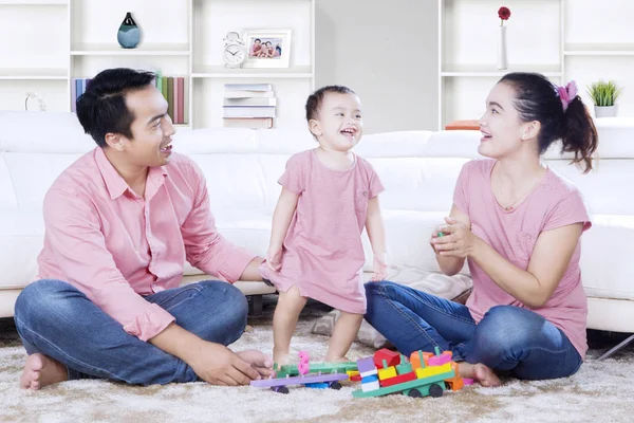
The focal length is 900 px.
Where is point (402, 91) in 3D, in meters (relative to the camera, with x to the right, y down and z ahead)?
(0.49, -0.69, 5.18)

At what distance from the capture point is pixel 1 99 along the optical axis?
530 centimetres

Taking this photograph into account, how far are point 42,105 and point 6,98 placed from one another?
371mm

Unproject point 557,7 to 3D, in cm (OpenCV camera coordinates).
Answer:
(137, -116, 509)

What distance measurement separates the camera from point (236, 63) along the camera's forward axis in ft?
16.9

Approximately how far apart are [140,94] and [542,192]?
0.95m

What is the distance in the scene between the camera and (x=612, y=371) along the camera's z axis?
2180 millimetres

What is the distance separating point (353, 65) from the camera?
5.19 metres

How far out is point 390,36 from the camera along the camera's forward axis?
5156 millimetres

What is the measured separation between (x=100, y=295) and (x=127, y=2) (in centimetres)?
364

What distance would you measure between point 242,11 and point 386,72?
91 cm

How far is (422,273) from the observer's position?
2.65 m

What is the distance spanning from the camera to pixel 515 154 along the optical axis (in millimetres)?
2086

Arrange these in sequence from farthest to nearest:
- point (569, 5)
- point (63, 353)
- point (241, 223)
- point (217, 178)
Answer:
point (569, 5) > point (217, 178) > point (241, 223) > point (63, 353)

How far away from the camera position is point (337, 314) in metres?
2.68

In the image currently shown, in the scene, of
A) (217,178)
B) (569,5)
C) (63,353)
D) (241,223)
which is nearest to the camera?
(63,353)

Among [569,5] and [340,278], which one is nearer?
[340,278]

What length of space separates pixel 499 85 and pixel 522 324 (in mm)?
562

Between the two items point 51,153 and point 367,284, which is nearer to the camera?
point 367,284

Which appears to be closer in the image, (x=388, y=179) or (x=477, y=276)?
(x=477, y=276)

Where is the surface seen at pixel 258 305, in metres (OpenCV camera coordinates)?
(-0.20, 0.32, 3.09)

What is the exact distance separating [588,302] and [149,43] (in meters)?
3.57

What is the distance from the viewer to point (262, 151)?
358 centimetres
